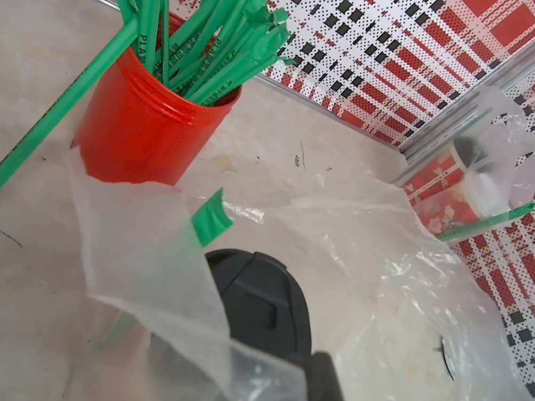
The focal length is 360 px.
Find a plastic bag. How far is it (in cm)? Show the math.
Location: (478, 180)
Endpoints: (446, 146), (522, 207)
Span in pixels = √((522 − 446)² + (207 − 146)²) = 97 px
Physical span ≈ 15.7 cm
Distance from the camera = focal length × physical span / span in pixels = 360 × 15.7 / 97 = 58.3 cm
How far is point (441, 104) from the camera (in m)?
0.87
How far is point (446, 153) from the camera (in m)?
0.65
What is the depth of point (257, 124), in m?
0.57
